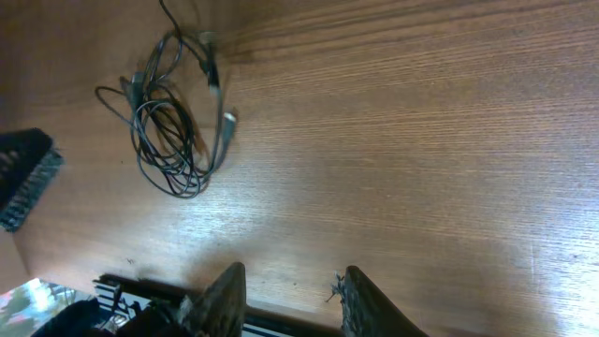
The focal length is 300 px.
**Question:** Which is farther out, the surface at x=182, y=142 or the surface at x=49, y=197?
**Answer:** surface at x=49, y=197

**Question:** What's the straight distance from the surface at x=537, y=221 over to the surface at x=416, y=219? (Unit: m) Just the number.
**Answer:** 0.093

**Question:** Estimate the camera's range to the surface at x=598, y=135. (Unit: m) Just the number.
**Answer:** 0.212

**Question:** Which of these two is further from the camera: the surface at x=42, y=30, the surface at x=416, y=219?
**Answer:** surface at x=42, y=30

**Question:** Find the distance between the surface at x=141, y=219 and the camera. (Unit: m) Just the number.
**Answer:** 0.487

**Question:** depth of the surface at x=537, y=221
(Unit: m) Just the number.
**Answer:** 0.242

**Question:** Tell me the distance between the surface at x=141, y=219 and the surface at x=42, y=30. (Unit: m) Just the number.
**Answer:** 0.336

